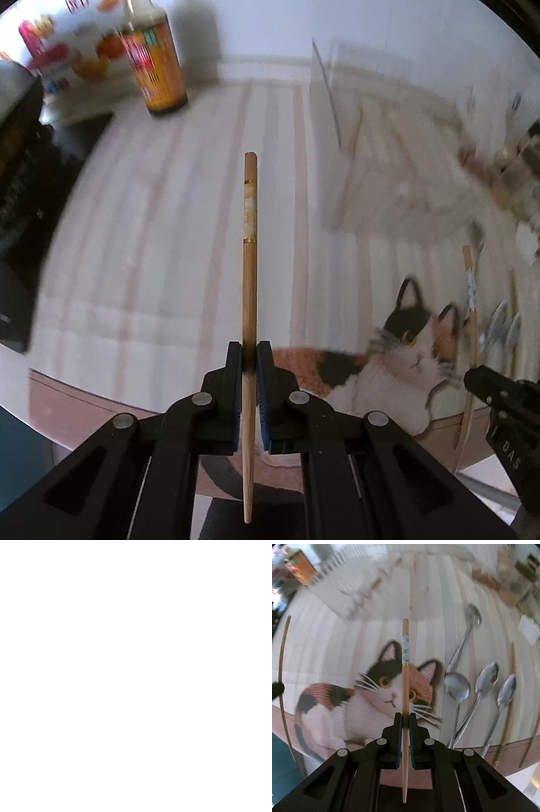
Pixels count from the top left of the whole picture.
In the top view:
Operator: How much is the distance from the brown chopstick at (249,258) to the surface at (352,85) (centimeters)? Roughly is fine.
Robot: 38
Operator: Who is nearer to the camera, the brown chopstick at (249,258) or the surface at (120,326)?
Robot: brown chopstick at (249,258)
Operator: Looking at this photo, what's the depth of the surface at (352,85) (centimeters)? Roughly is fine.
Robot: 32
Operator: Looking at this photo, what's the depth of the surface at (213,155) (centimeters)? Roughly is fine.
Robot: 27
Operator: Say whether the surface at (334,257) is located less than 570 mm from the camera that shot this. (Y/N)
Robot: Y
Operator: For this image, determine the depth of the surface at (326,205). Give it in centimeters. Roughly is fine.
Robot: 25
